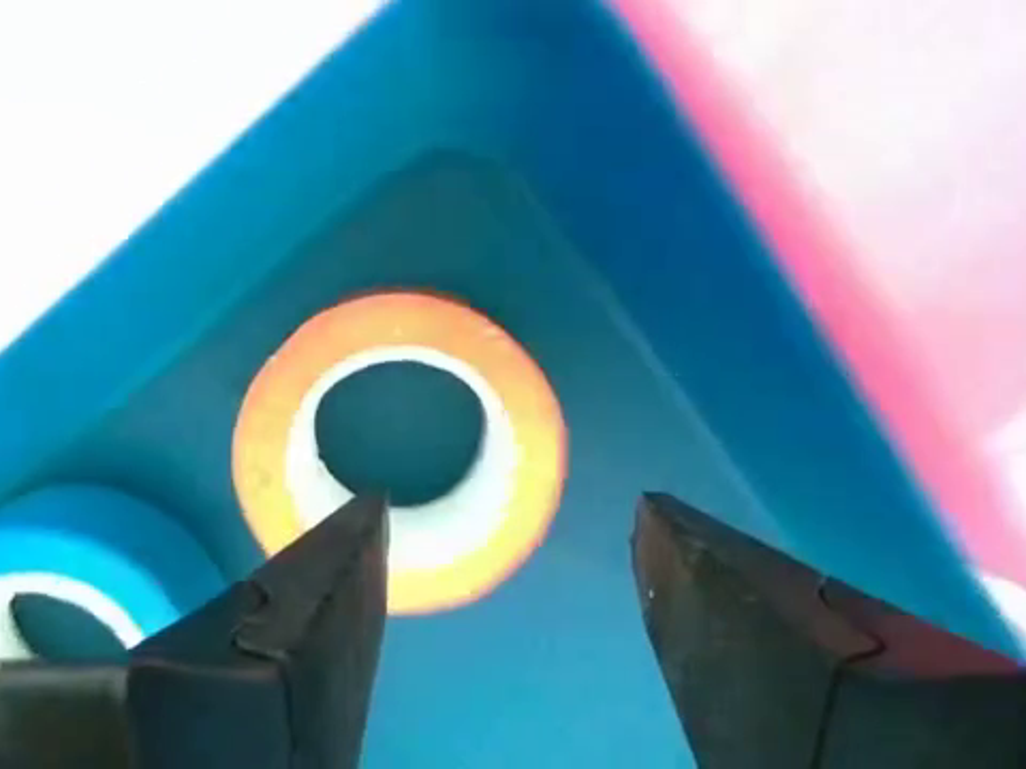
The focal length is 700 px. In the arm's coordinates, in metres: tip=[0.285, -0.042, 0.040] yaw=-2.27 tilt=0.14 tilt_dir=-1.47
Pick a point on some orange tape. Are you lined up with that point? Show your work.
Orange tape: at (400, 447)
Spot straight below the gripper: (467, 425)
Offset right in the image ~ -0.015 m
Offset up in the image ~ -0.005 m
Image right, in the arm's axes = (cos(yaw), sin(yaw)) = (cos(-2.27), sin(-2.27)) = (-0.644, -0.765)
Image up, in the arm's axes = (-sin(yaw), cos(yaw)) = (0.765, -0.644)
Move = offset right * image right + offset up * image up = -0.015 * (-0.644, -0.765) + (-0.005) * (0.765, -0.644) = (0.006, 0.015) m
Target = tip + move = (0.285, -0.042) + (0.006, 0.015) = (0.291, -0.027) m
Length of the move = sqrt(0.006**2 + 0.015**2) = 0.016 m
Lined up (within 0.02 m)? 0.016 < 0.02, so yes
